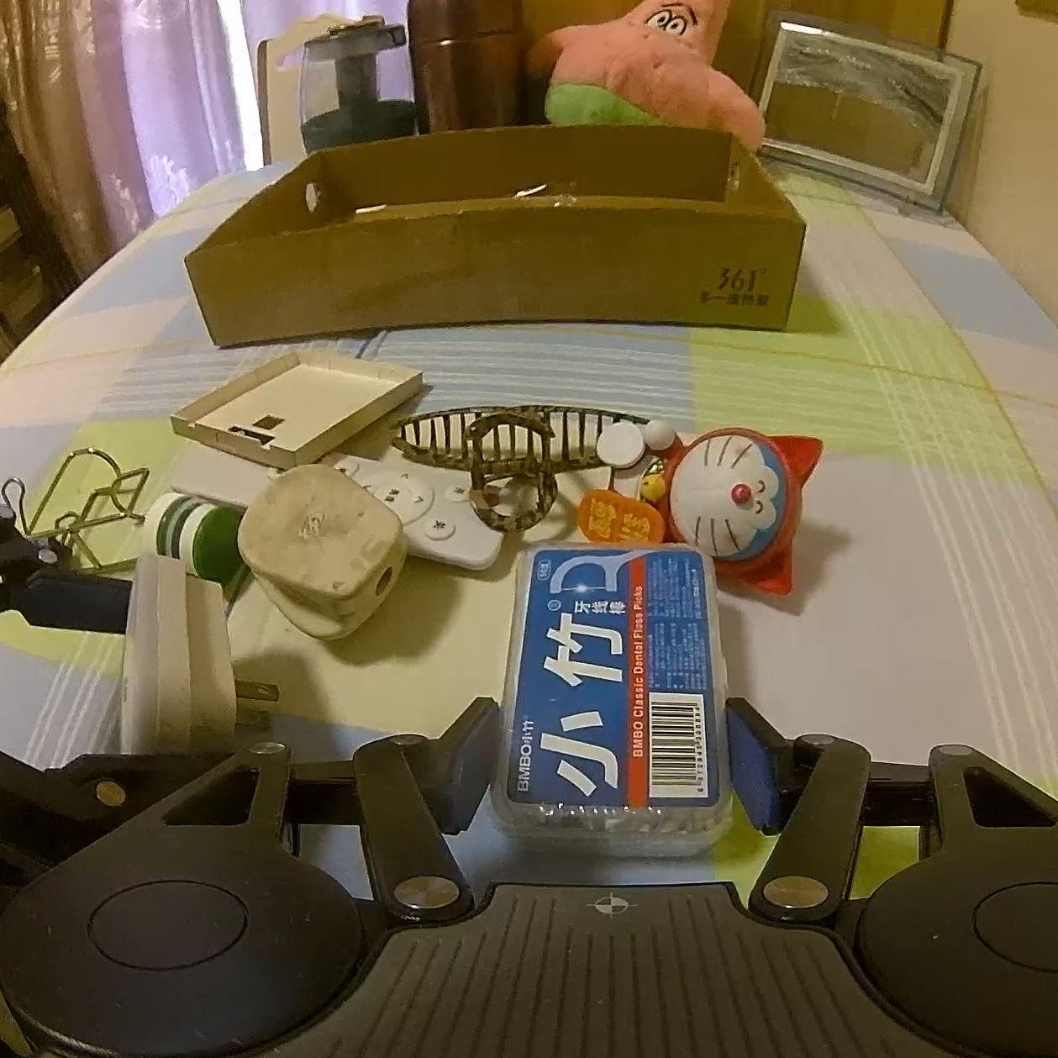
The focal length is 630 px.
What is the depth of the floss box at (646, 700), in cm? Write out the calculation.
Physical span ≈ 4.8 cm
Edge pixels: (502, 700), (725, 700)
Span in pixels = 725 − 502 = 223 px
Depth = focal length × physical span / span in pixels = 630 × 4.8 / 223 = 13.6 cm
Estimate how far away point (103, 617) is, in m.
0.143
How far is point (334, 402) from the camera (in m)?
0.255
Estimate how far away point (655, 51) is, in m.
0.405
